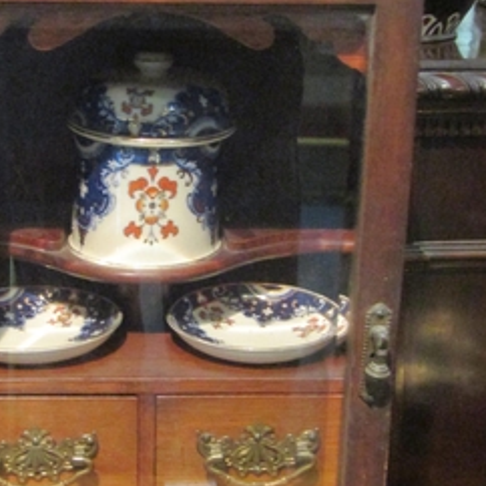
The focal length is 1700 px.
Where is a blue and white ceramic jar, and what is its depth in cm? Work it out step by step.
Pixel: (149, 167)
Edges: (135, 268), (161, 53)
Size in the image = √((161 - 135)² + (268 - 53)²) = 217 px
Physical size ≈ 14.7 cm
Distance from the camera = focal length · physical size / size in the image = 1700 · 14.7 / 217 = 115.2 cm
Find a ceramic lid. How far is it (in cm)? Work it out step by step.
Pixel: (153, 107)
Edges: (77, 107), (227, 107)
Size in the image = 227 - 77 = 150 px
Physical size ≈ 10.2 cm
Distance from the camera = focal length · physical size / size in the image = 1700 · 10.2 / 150 = 115.6 cm
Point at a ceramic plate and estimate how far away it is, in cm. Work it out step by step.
Pixel: (258, 322)
Edges: (167, 320), (346, 324)
Size in the image = √((346 - 167)² + (324 - 320)²) = 179 px
Physical size ≈ 12.3 cm
Distance from the camera = focal length · physical size / size in the image = 1700 · 12.3 / 179 = 116.8 cm
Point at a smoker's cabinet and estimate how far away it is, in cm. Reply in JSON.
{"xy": [159, 358], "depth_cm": 117.1}
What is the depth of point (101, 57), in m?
1.102
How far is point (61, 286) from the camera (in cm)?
116.8
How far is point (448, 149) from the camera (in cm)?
132.7
